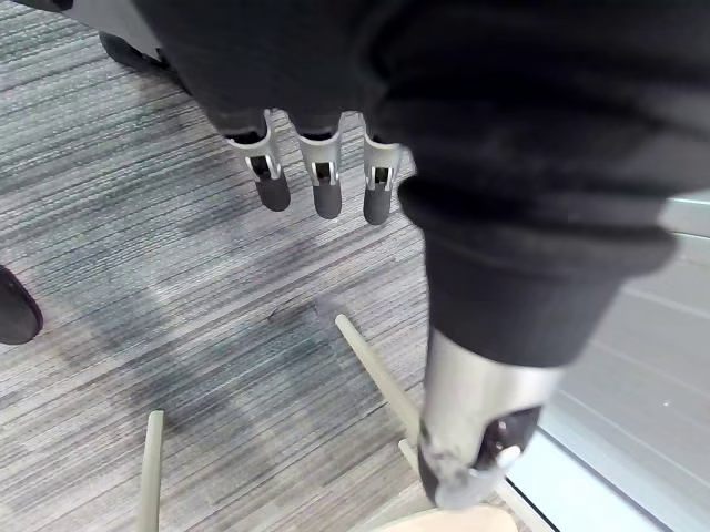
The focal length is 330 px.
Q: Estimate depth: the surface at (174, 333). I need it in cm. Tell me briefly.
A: From the viewpoint of this photo, the surface at (174, 333) is 52.3 cm away.
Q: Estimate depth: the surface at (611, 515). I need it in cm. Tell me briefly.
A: From the viewpoint of this photo, the surface at (611, 515) is 51.4 cm away.
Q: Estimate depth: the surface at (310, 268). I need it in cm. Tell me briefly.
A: From the viewpoint of this photo, the surface at (310, 268) is 57.5 cm away.
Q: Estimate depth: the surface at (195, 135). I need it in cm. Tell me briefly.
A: From the viewpoint of this photo, the surface at (195, 135) is 45.8 cm away.
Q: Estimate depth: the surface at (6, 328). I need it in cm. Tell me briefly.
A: From the viewpoint of this photo, the surface at (6, 328) is 42.5 cm away.
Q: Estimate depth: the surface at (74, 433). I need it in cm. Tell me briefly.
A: From the viewpoint of this photo, the surface at (74, 433) is 51.3 cm away.
